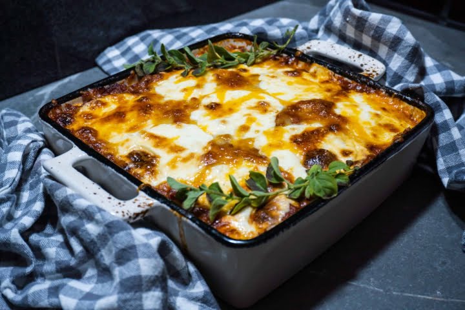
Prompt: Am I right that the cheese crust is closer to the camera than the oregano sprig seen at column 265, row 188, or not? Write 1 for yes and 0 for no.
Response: 0

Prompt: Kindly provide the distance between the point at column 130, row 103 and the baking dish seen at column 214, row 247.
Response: That's roughly 20.5 centimeters.

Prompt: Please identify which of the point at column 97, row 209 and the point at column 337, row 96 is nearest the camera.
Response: the point at column 97, row 209

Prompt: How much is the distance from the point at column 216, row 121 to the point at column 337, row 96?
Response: I get 11.5 centimeters.

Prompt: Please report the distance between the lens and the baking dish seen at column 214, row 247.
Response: That's 50.1 centimeters.

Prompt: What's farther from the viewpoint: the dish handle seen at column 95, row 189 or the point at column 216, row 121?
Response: The point at column 216, row 121 lies farther out.

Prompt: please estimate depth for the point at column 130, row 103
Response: Looks like 65.8 centimeters.

